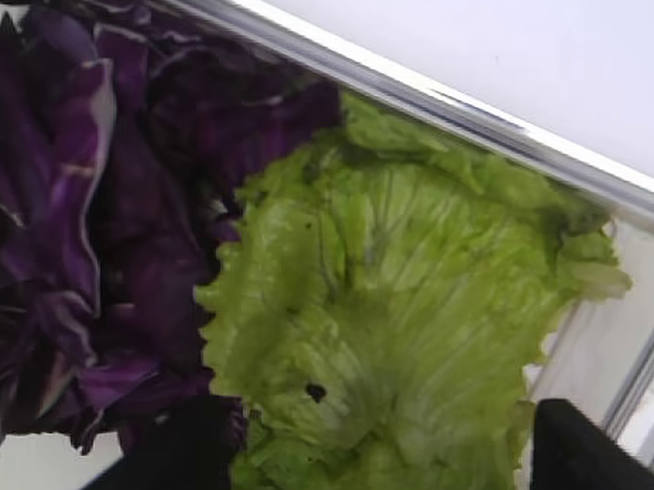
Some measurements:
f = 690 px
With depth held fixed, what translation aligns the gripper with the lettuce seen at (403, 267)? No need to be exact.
6 mm right, 11 mm up
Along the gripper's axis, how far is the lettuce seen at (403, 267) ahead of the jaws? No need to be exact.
59 mm
